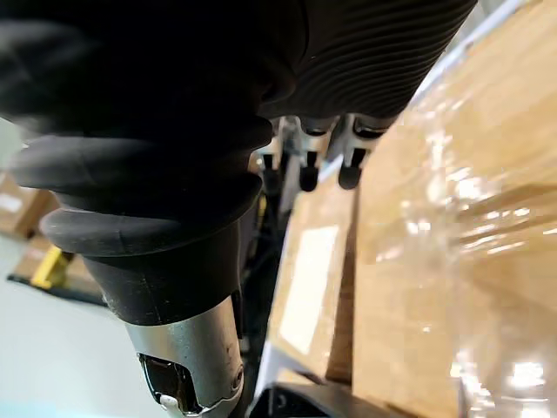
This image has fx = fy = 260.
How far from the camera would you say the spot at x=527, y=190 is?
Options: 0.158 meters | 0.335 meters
0.158 meters

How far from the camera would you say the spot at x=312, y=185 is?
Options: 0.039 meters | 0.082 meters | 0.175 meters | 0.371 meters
0.175 meters

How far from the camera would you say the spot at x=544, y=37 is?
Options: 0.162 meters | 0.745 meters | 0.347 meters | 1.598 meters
0.162 meters

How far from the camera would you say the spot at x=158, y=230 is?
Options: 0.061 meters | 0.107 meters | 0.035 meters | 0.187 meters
0.061 meters

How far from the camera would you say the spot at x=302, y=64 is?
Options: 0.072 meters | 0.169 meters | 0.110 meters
0.072 meters

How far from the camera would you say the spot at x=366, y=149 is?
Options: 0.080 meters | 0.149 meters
0.149 meters

